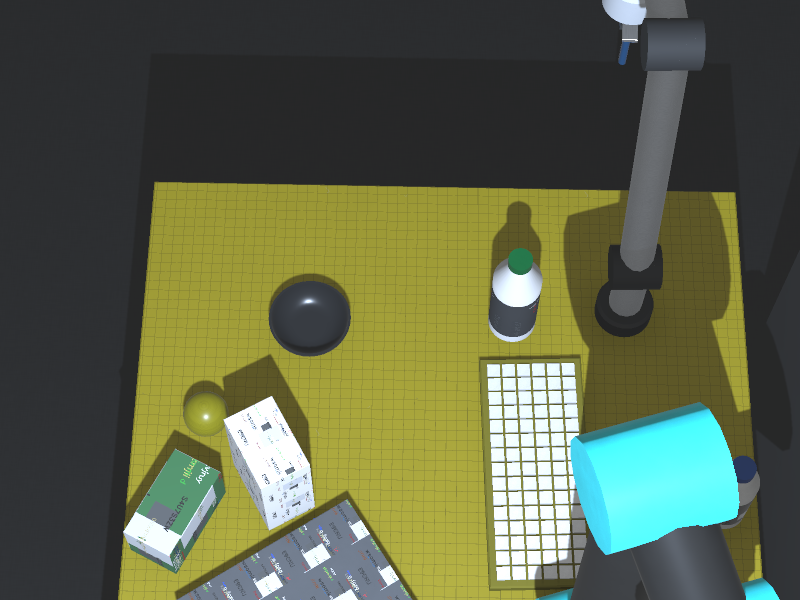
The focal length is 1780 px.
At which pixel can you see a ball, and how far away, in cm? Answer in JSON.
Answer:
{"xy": [205, 413], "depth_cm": 219.7}

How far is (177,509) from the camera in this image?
6.968 ft

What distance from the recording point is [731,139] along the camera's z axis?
331.7cm

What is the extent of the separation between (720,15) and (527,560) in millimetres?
1609

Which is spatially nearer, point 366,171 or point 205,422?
point 205,422

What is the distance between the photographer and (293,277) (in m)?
2.338

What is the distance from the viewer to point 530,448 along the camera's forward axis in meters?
2.219

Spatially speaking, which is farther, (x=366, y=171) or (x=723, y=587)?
(x=366, y=171)

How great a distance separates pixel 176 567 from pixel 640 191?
0.715m

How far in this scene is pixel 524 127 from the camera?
10.913ft

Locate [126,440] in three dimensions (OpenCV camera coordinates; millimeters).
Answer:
(-470, 241, 3058)

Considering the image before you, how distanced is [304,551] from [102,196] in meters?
1.294

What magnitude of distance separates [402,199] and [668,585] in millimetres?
919

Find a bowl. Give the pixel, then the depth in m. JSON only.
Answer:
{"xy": [309, 318], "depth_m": 2.308}

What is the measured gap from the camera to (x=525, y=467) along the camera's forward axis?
7.247ft

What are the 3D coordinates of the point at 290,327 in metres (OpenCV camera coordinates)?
(-0.142, 0.036, 2.303)

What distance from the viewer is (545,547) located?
2165mm

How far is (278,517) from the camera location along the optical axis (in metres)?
2.166

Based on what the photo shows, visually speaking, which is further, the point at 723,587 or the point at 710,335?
the point at 710,335
